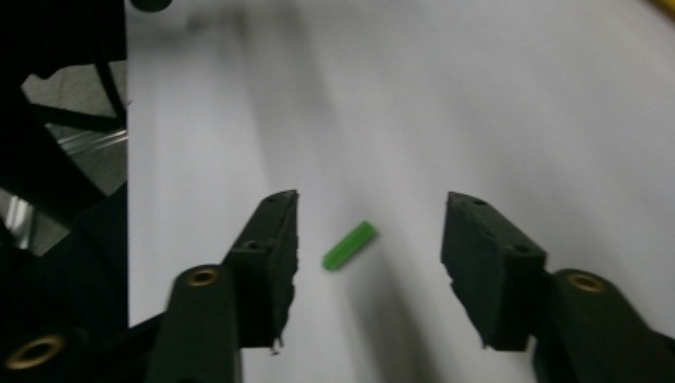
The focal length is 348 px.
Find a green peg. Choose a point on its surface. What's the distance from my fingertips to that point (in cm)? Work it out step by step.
Where the fingertips would meet: at (365, 212), depth ≈ 11.2 cm
Green peg: at (347, 244), depth ≈ 13.7 cm
Ahead = object depth - fingertip depth = 13.7 - 11.2 = 2.5 cm
Right of the fingertips ≈ -0.5 cm
Down from the fingertips ≈ 1.5 cm
Straight-line distance = √(ahead² + right² + down²) = √(2.5² + (-0.5)² + 1.5²) = 3.0 cm
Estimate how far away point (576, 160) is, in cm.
14.0
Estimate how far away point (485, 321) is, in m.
0.075
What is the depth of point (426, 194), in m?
0.147
